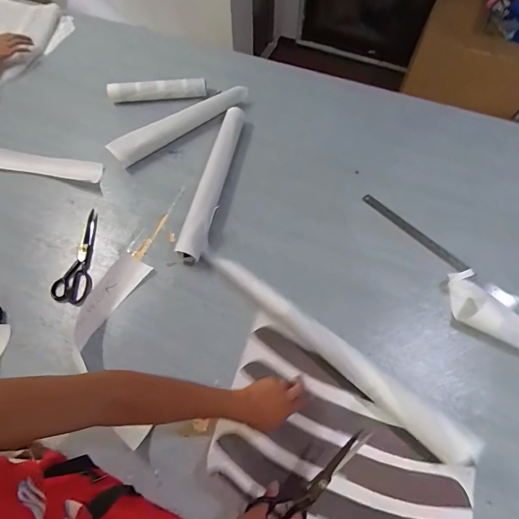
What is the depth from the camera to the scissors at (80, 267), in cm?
84.1
